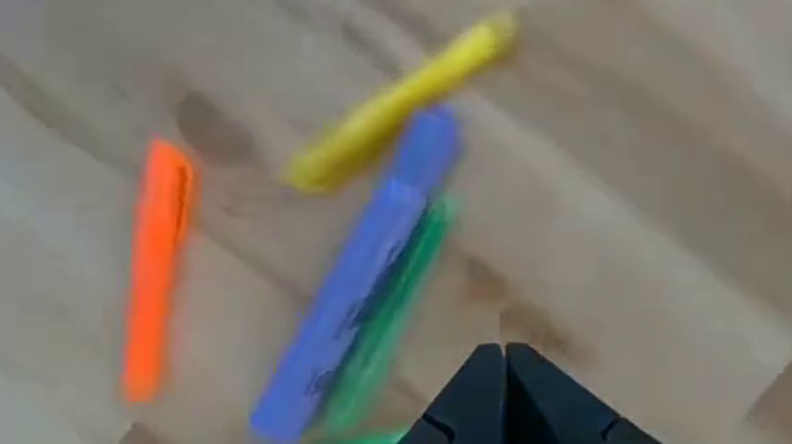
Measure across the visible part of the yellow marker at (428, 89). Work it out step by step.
True size ≈ 8.9 cm
Edge pixels: (295, 186), (516, 26)
Apparent size = √((516 - 295)² + (186 - 26)²) = 273 px
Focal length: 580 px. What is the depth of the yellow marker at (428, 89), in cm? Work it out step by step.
Depth = focal length × true size / apparent size = 580 × 8.9 / 273 = 18.9 cm
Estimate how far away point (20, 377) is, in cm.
19.9
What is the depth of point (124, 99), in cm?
19.1
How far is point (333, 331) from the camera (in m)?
0.19
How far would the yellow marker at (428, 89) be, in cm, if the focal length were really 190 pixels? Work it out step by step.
Depth = focal length × true size / apparent size = 190 × 8.9 / 273 = 6.2 cm
